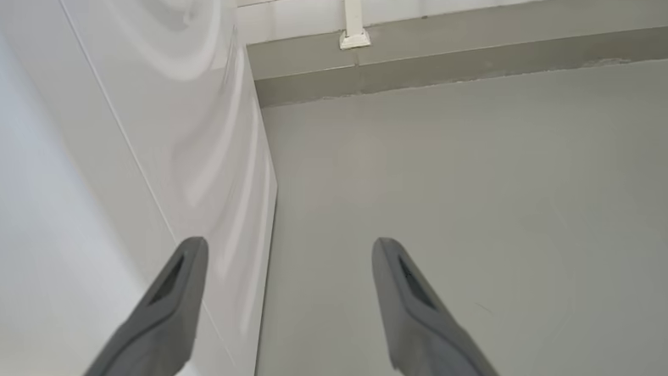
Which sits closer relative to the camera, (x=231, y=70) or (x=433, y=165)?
(x=231, y=70)

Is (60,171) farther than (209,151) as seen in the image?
No

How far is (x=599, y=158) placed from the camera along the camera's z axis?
77.2cm

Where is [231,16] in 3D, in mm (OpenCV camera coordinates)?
(-138, -226, 552)

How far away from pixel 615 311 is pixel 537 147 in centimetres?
35.9

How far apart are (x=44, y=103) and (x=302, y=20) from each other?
1098 millimetres

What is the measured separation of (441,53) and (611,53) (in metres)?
0.371

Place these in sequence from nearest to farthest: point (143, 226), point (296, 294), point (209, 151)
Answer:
point (143, 226) → point (209, 151) → point (296, 294)

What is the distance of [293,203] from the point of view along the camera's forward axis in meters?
0.756

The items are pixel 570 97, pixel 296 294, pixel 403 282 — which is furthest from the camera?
pixel 570 97

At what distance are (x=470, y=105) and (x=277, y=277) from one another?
59.4 cm

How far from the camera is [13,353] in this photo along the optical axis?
29.6cm

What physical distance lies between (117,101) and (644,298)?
2.046ft

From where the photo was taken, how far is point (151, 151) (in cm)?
27.3

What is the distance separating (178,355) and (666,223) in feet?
2.457

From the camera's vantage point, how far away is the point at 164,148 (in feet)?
0.961

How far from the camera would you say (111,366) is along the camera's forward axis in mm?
64

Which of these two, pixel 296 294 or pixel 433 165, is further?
pixel 433 165

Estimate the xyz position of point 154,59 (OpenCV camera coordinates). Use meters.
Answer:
(-0.131, -0.094, 0.295)

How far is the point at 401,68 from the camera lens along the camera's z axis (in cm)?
103.8

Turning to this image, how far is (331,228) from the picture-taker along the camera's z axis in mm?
693

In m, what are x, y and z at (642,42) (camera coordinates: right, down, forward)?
(0.672, -0.316, 1.013)

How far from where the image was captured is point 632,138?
80.8cm
